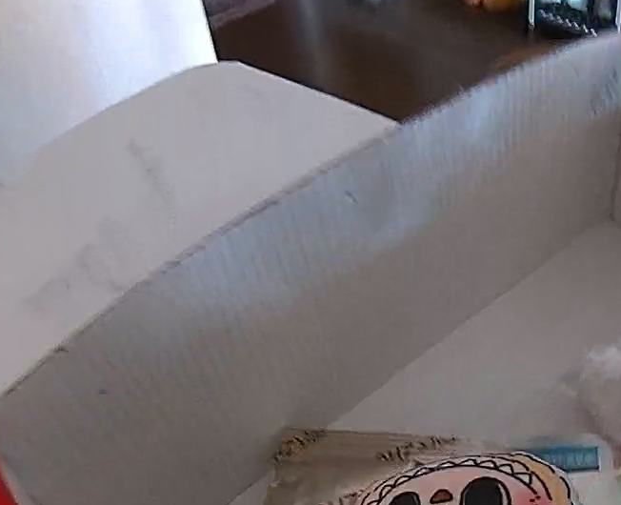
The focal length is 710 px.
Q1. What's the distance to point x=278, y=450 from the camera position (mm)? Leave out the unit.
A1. 244

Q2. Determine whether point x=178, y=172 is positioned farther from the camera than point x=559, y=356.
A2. Yep

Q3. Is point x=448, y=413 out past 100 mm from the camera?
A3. Yep

